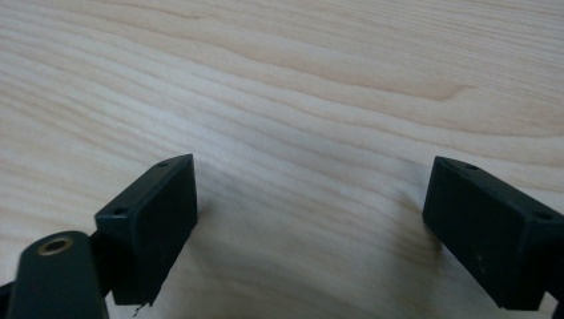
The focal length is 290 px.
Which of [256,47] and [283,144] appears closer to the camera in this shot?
[283,144]

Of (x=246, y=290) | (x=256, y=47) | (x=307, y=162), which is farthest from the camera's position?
(x=256, y=47)

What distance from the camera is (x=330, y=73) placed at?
13.2 centimetres

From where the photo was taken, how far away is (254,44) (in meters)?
0.141

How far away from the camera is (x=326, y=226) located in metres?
0.100

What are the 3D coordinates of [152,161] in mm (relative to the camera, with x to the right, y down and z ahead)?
(-50, 1, 112)

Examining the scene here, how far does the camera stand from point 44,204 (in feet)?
0.342

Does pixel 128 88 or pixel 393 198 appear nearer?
pixel 393 198

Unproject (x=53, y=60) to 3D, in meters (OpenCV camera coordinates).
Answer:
(-0.109, -0.047, 0.138)

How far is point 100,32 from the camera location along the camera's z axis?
14.7 centimetres

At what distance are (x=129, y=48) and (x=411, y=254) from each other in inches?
6.01

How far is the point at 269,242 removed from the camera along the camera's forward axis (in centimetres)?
9.7

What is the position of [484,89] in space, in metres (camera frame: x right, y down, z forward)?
(0.091, -0.031, 0.128)

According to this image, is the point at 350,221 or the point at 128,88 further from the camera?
the point at 128,88

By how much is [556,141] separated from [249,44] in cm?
13.8

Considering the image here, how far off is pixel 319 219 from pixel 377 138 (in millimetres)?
42

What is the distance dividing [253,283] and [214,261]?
0.048 ft

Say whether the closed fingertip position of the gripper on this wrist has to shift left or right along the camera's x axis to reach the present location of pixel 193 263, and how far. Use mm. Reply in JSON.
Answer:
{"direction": "left", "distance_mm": 38}

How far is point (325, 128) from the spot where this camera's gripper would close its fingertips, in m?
0.022

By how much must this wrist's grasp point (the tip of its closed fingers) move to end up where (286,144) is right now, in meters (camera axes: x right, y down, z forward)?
(-0.007, -0.012, 0.003)

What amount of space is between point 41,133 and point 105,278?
0.092 meters

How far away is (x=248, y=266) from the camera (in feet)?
0.308

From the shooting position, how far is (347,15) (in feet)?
0.498

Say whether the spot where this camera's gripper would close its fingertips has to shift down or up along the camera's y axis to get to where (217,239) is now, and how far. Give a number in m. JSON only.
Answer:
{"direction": "down", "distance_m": 0.021}

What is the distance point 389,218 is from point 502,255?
0.129 ft

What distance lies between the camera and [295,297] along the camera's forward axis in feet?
0.294

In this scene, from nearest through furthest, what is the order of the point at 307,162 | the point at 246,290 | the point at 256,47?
the point at 246,290 < the point at 307,162 < the point at 256,47
